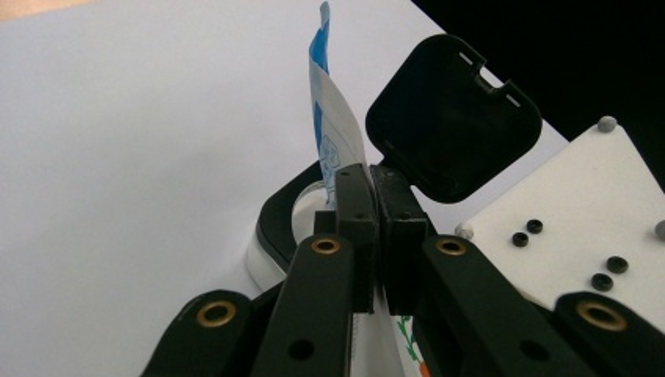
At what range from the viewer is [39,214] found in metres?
0.210

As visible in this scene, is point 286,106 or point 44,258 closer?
point 44,258

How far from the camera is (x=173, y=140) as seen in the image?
10.23 inches

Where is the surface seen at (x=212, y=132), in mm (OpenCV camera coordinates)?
(-97, -45, 274)

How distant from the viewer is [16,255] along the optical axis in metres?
0.196

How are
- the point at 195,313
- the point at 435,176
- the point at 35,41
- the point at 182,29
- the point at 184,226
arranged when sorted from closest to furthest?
the point at 195,313 < the point at 435,176 < the point at 184,226 < the point at 35,41 < the point at 182,29

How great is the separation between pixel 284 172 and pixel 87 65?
176 mm

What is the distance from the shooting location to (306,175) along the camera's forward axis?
0.188 meters

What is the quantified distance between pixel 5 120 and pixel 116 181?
8.3cm

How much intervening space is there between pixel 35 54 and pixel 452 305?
1.112 feet

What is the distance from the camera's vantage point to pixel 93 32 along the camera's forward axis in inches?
11.09

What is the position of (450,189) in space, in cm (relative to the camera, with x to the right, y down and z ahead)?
(6.5, 0.0, 18.7)

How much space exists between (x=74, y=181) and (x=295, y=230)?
163mm

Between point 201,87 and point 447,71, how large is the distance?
0.699 ft

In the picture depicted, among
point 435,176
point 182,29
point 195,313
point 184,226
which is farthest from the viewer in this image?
point 182,29

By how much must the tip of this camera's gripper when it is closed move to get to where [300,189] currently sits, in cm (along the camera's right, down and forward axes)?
(-2.7, -0.2, 7.1)

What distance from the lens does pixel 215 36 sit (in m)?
0.321

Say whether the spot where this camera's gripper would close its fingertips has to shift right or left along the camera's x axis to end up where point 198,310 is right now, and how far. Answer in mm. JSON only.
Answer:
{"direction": "left", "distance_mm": 33}

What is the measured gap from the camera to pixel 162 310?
207 mm

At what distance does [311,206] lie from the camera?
186 mm

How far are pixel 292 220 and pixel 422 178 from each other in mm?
78

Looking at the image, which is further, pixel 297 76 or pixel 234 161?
pixel 297 76

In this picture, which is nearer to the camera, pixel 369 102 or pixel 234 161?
pixel 234 161

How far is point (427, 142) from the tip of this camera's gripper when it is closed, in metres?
0.087

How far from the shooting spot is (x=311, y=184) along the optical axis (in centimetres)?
18.6

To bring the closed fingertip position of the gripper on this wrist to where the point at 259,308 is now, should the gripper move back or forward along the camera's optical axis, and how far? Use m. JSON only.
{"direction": "back", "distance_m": 0.045}

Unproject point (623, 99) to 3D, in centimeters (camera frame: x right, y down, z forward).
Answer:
(49.0, -15.0, 56.9)
